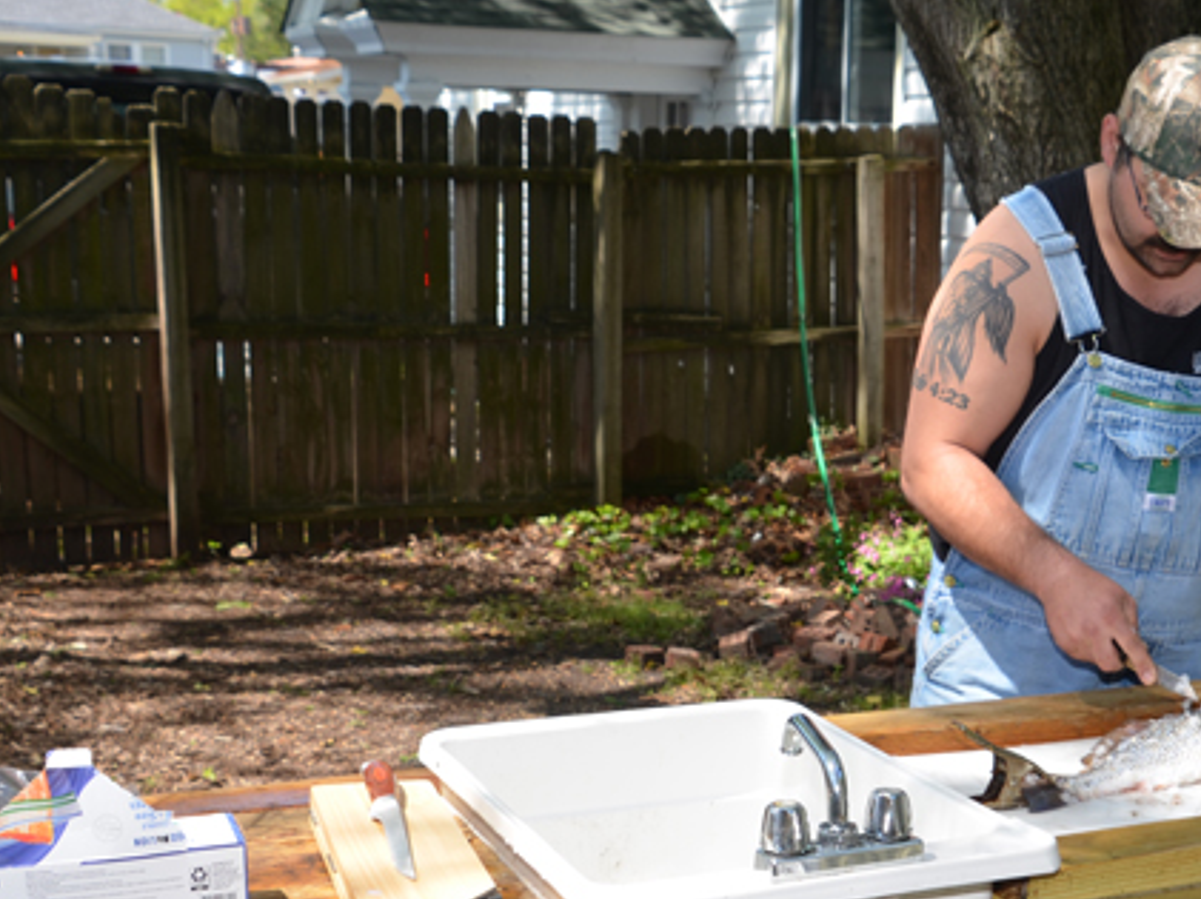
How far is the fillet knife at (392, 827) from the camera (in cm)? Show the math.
Edge pixels: (378, 760), (402, 875)
Physical span parallel to the image plane ≈ 13.7 cm
Apparent span = √((402 − 378)² + (875 − 760)²) = 117 px
Focal length ≈ 1750 px
Depth = focal length × physical span ÷ apparent span = 1750 × 13.7 ÷ 117 = 204.9 cm
